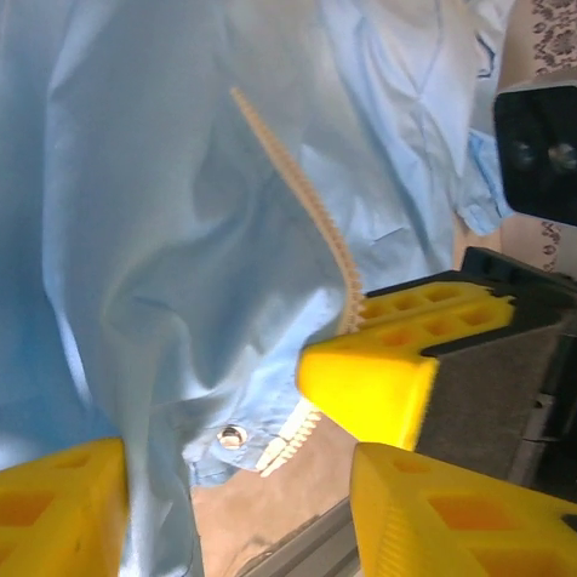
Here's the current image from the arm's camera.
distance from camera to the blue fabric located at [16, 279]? 17.0 centimetres
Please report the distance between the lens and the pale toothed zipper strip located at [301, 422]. 15.5 centimetres
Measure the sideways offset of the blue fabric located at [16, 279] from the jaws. Left: 8.1 centimetres
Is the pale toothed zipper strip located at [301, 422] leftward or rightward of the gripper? Right
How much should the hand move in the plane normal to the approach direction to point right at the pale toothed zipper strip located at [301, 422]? Right: 1.9 centimetres, then down: 3.5 centimetres
